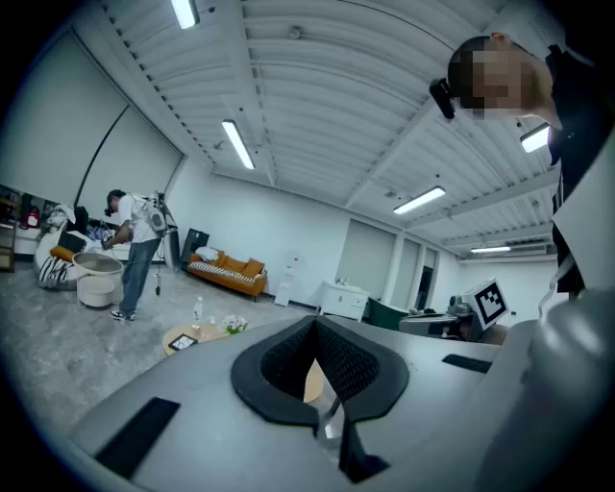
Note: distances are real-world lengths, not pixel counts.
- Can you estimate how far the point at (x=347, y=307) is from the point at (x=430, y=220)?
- In the real scene, the point at (x=430, y=220) and the point at (x=347, y=307) are separated by 2.8 m, point to point.
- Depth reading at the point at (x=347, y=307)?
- From where the picture was taken, the point at (x=347, y=307) is about 3.0 m away.
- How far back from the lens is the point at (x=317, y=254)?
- Measured from the camera, the point at (x=317, y=254) is 3.6 m away.
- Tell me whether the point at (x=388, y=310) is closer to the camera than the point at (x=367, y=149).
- No.
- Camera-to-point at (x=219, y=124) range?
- The camera sees the point at (x=219, y=124) at a depth of 1.8 m.
